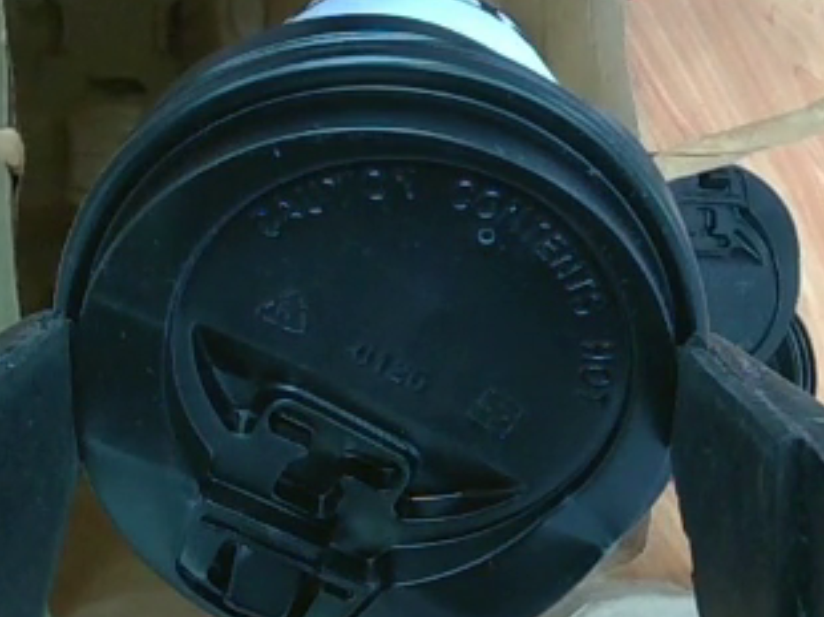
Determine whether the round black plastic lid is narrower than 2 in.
nope
